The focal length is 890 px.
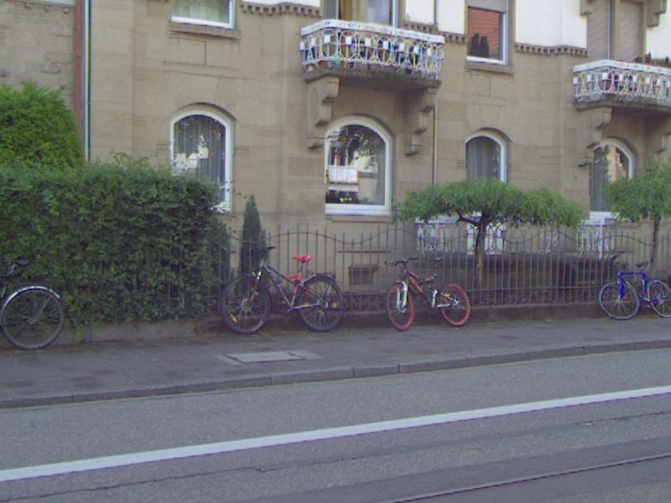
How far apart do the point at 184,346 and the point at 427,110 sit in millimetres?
11598

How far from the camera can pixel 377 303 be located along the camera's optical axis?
12.9 m

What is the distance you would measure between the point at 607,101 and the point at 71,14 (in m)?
13.0

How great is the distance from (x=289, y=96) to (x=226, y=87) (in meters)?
1.29

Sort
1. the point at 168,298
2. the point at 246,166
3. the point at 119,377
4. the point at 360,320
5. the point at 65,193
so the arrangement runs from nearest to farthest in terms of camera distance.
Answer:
the point at 119,377, the point at 65,193, the point at 168,298, the point at 360,320, the point at 246,166

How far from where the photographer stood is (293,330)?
11698 millimetres

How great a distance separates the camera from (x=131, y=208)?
10935 millimetres

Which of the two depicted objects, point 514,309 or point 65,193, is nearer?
point 65,193

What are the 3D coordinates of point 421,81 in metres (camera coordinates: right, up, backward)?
(1.84, 3.52, -19.14)

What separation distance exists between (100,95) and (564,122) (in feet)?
38.5

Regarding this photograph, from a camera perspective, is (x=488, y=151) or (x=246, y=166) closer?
(x=246, y=166)

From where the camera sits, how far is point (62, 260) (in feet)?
35.0

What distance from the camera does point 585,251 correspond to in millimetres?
19997

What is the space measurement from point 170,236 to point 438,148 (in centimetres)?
1087

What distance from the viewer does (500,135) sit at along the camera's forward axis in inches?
873

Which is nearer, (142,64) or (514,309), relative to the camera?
(514,309)

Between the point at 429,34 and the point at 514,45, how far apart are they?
12.8ft

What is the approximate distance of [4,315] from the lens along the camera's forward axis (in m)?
10.1

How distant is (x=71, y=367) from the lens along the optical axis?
895 centimetres

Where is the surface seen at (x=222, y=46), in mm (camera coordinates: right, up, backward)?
(-2305, 4000, -18085)

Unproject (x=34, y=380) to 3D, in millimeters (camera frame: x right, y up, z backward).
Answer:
(-2804, -1151, -8289)

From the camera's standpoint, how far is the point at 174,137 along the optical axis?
18.3m

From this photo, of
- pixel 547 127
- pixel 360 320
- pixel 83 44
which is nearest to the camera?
pixel 360 320
